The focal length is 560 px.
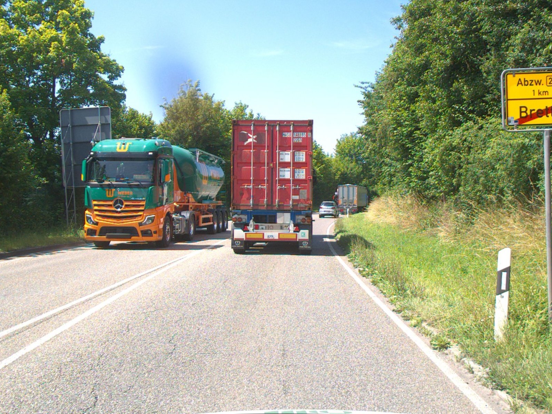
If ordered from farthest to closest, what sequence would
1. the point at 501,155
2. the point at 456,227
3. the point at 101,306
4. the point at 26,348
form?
the point at 456,227 → the point at 501,155 → the point at 101,306 → the point at 26,348

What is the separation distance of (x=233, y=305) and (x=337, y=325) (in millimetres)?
1849

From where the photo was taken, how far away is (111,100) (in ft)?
94.9

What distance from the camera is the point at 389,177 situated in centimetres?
3574

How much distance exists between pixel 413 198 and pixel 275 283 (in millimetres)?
14871

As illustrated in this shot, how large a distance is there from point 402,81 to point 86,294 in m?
16.9

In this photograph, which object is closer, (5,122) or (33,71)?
(5,122)

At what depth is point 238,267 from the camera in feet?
42.8

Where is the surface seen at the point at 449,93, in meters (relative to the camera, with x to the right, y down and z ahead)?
(5.30, -3.30, 16.99)

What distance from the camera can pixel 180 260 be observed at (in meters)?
14.5

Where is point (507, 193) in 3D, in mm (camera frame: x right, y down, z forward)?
(5291, -299, 12721)

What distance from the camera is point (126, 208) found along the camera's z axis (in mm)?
18816

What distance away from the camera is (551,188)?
38.1 feet

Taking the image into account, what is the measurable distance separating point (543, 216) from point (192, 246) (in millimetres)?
11240

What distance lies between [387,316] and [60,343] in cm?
407

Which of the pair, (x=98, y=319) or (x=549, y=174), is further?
(x=549, y=174)

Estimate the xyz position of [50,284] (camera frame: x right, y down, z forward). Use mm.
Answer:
(-4142, 1364, 10278)

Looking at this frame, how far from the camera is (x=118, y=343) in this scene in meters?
6.03

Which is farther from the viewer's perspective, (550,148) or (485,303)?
(550,148)

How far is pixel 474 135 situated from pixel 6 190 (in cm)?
1725

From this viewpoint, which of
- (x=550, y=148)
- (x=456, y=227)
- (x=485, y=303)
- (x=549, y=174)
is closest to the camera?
(x=485, y=303)

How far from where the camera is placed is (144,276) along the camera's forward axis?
11450 mm

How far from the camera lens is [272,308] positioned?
7.88m
